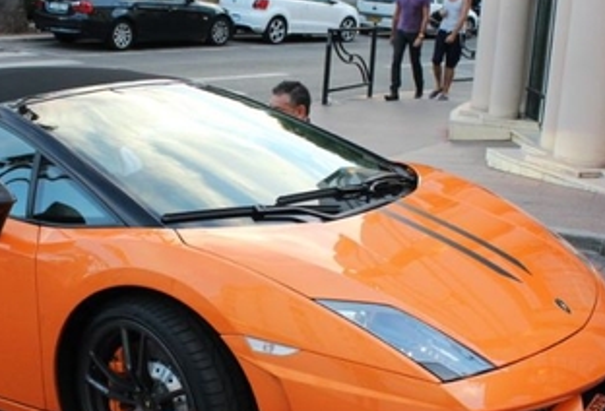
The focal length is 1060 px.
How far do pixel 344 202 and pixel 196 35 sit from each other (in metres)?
19.3

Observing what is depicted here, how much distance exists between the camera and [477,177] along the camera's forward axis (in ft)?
31.0

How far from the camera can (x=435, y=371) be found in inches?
122

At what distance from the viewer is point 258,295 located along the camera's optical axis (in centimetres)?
325

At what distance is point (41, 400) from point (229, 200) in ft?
3.19

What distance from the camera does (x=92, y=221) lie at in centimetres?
360

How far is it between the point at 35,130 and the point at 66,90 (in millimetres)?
425

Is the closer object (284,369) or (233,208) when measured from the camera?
(284,369)

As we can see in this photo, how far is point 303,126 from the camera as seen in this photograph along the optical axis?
189 inches

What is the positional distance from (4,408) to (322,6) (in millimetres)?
23237

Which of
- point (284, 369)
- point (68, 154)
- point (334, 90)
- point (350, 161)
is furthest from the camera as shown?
point (334, 90)

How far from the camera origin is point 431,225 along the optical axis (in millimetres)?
3970

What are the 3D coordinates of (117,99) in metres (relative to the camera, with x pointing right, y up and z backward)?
(-0.75, 0.43, -4.27)

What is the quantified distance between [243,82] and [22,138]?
13.2 m

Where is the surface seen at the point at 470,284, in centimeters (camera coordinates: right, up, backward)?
(55, -26, -357)

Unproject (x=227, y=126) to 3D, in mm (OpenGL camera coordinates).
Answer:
(-310, 325, -4393)

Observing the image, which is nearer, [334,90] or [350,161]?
[350,161]

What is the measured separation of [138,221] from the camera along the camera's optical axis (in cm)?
354

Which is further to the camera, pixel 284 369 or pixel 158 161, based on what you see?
pixel 158 161

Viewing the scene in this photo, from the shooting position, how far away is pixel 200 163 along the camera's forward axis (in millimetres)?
3989

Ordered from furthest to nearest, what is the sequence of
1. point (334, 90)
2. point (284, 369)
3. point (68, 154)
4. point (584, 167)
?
point (334, 90) > point (584, 167) > point (68, 154) > point (284, 369)

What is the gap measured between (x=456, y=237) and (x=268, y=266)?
0.90 meters

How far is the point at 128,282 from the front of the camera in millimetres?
3392
